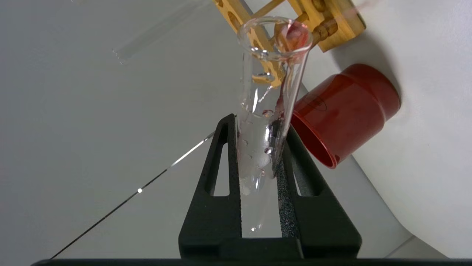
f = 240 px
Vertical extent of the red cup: 0.090 m.
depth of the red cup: 0.225 m.
